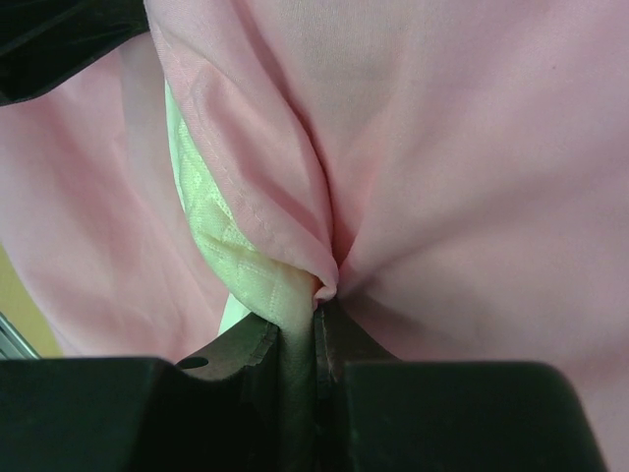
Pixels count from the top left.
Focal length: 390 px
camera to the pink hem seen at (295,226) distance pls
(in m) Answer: Approx. 0.121 metres.
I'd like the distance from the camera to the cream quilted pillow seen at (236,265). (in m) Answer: Approx. 0.119 metres.
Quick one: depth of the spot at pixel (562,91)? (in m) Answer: Approx. 0.109 metres.
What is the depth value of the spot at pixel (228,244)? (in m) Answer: Approx. 0.122 metres.
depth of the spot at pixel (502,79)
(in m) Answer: Approx. 0.114 metres.
